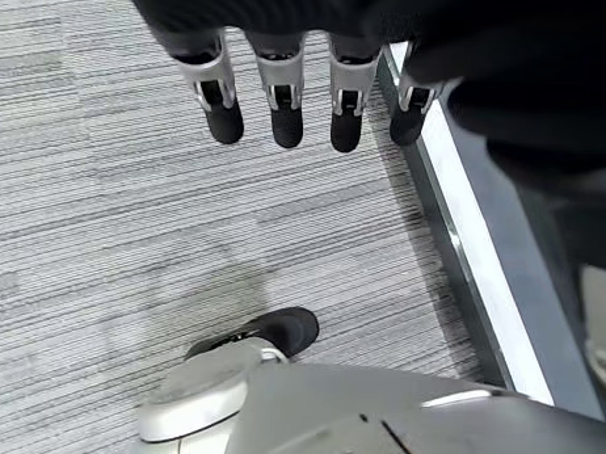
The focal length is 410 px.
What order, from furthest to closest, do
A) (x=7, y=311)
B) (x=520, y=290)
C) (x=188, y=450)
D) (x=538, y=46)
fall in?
(x=7, y=311), (x=520, y=290), (x=188, y=450), (x=538, y=46)

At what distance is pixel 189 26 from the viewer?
0.092 m

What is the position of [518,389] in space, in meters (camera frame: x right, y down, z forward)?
(0.269, 0.202, 0.485)

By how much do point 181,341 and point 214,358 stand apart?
0.863 ft

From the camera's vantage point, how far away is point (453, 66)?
6.6cm

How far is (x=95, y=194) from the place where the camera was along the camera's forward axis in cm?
60.9

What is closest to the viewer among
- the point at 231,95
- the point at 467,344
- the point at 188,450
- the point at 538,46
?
the point at 538,46

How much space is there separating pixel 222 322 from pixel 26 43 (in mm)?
498

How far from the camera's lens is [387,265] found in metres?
0.641

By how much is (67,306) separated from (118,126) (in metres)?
0.262

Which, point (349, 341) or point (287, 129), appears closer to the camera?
point (287, 129)

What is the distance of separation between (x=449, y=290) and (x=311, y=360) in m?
0.248

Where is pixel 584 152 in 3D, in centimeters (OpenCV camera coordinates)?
(4.3, -1.1, 5.9)

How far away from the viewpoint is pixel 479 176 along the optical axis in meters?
0.536

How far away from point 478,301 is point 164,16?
0.510 m

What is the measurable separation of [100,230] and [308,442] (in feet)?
1.777

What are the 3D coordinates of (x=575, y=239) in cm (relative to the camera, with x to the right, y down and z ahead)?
(5.2, 0.2, 7.3)

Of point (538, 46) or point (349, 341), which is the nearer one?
point (538, 46)

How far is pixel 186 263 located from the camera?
604 mm

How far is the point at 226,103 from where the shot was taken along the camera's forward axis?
0.520ft

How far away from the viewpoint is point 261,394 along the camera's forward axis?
8.53 inches

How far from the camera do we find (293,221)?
2.090 ft
